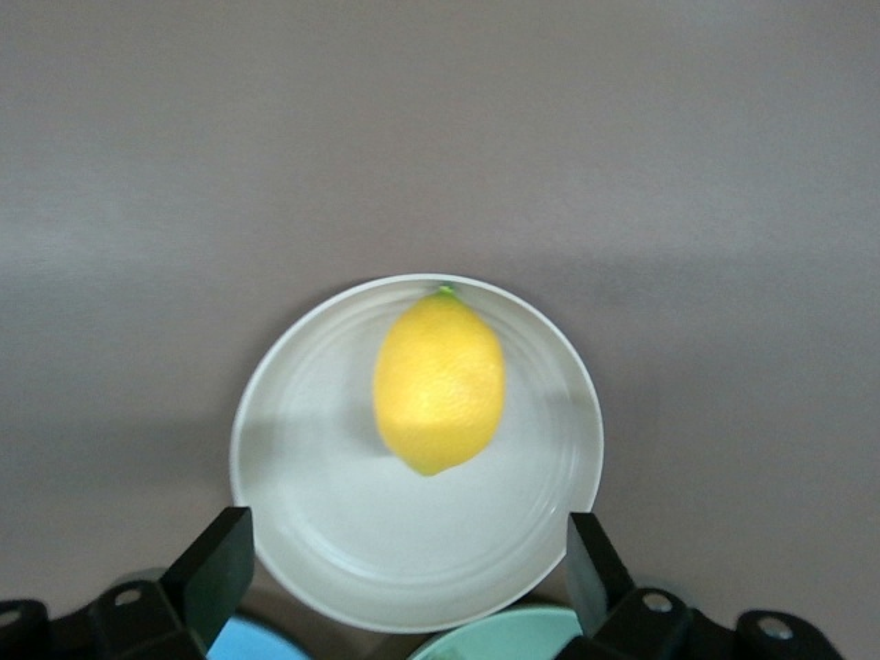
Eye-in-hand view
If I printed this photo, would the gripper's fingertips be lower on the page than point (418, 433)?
Yes.
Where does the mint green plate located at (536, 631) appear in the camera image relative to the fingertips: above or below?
The mint green plate located at (536, 631) appears below the fingertips in the camera image.
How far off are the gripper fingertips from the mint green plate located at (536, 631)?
My estimate: 198 millimeters.
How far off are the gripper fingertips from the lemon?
My estimate: 82 millimeters.
